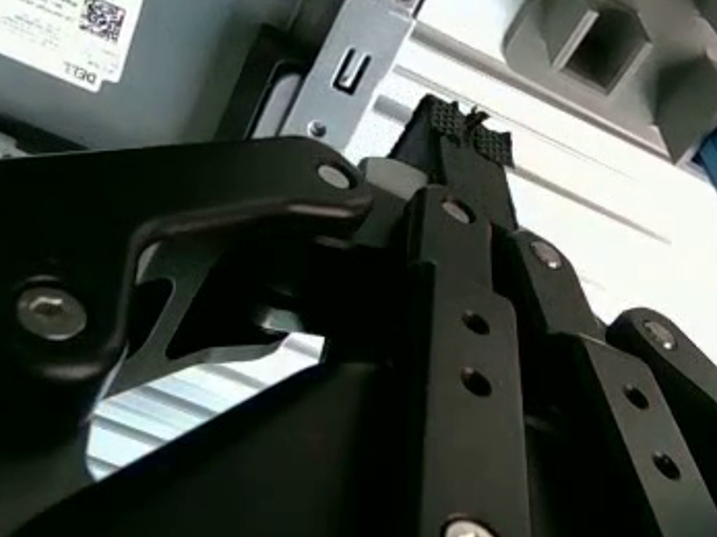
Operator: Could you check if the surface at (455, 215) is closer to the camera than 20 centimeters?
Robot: Yes.
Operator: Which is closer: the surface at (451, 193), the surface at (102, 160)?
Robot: The surface at (102, 160).
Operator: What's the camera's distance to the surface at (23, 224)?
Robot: ~8.1 centimeters.
